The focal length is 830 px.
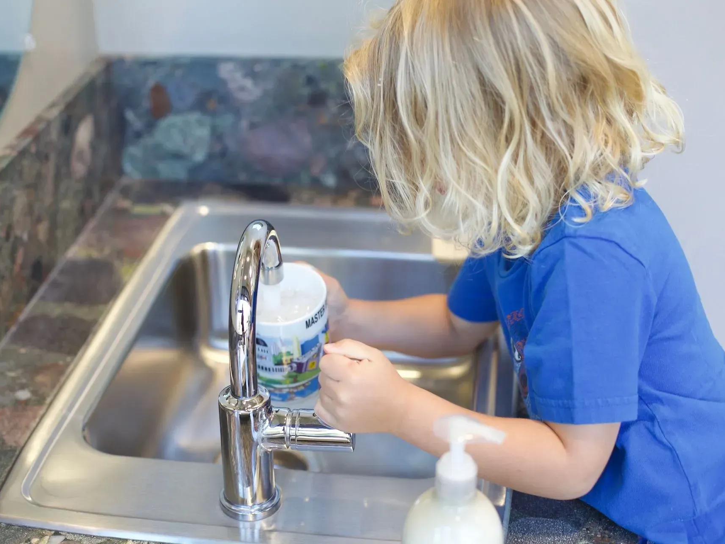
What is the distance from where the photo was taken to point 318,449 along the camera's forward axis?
0.77 metres

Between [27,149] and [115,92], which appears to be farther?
[115,92]

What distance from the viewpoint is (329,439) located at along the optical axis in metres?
0.76

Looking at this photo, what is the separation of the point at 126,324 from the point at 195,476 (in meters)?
0.27

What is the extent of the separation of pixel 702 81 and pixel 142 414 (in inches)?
33.0

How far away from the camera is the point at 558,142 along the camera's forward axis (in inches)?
29.0

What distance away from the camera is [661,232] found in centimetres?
79

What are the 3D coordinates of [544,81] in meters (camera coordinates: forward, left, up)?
(0.71, -0.16, 0.16)

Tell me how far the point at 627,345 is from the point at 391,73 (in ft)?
1.06

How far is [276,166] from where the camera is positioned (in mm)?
1341

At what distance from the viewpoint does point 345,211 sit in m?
1.27

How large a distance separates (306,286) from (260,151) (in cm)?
37

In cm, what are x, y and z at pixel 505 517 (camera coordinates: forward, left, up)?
(78, -13, -23)

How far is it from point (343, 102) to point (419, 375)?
427mm

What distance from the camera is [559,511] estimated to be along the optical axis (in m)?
0.81

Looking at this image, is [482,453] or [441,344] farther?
[441,344]

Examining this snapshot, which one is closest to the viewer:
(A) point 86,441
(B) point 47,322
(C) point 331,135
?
(A) point 86,441

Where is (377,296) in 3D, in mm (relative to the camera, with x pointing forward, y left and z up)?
(1223, -23, -36)

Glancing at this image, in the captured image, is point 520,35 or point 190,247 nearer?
point 520,35

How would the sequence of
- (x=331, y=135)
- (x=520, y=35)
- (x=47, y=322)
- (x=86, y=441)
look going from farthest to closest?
(x=331, y=135) > (x=47, y=322) > (x=86, y=441) > (x=520, y=35)

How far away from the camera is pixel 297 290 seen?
1.03 m

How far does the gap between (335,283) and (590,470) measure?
0.43m

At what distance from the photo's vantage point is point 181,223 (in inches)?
49.1
